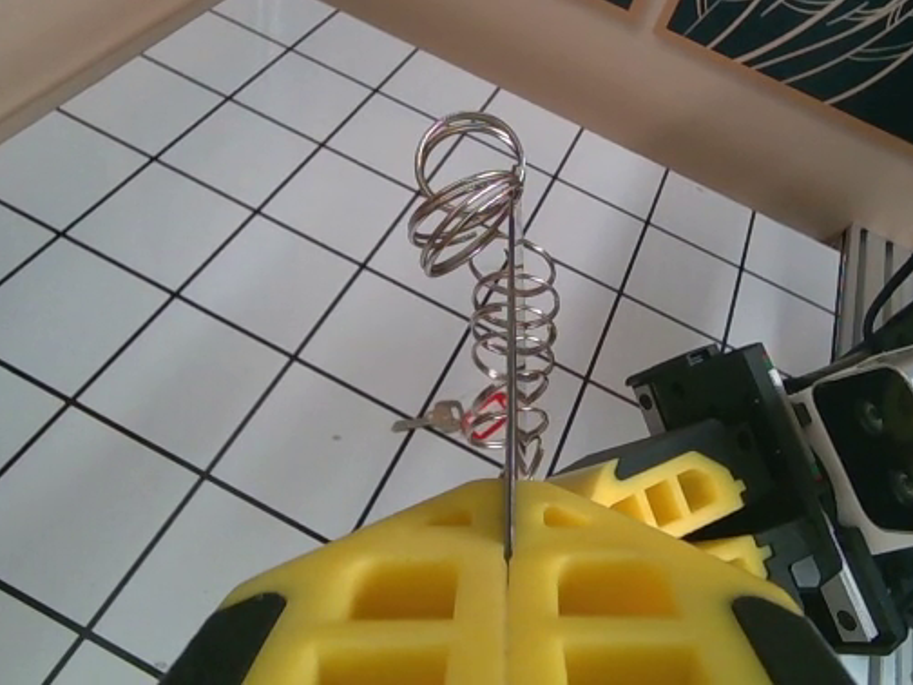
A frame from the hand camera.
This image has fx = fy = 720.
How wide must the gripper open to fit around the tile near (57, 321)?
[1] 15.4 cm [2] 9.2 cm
[2]
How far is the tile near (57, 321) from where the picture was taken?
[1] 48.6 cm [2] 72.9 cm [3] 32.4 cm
[1]
